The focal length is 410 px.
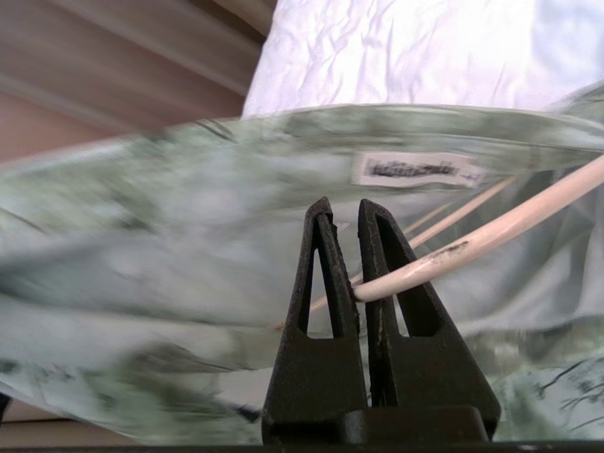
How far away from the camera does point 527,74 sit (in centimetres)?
37.6

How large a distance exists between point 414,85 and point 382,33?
0.12 meters

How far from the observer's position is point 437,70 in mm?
463

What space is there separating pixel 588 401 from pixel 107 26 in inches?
62.04

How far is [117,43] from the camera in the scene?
1.38 m

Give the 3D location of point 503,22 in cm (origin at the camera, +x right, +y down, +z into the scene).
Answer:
(21.0, -21.3, 41.0)

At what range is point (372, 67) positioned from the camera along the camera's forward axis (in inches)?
21.97

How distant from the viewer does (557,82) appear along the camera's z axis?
0.35m

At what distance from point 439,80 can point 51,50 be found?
4.219ft

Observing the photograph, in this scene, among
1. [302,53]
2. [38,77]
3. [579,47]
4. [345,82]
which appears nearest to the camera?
[579,47]

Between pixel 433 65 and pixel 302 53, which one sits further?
pixel 302 53

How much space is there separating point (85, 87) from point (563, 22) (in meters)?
1.39

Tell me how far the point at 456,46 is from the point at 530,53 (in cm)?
9.2

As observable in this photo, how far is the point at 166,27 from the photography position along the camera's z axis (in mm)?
1456

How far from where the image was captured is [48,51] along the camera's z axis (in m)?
1.26

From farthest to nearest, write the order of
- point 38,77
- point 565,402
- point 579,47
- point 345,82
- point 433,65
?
point 38,77
point 345,82
point 433,65
point 579,47
point 565,402

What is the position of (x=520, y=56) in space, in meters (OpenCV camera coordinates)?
(0.214, -0.167, 0.386)

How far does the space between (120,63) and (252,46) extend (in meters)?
0.51

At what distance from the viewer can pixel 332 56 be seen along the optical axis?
0.64 metres

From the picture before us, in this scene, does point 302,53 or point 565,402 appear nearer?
point 565,402

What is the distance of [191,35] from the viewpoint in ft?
4.94

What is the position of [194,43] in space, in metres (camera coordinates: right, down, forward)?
(-0.398, -0.676, 1.512)

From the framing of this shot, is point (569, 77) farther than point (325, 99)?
No
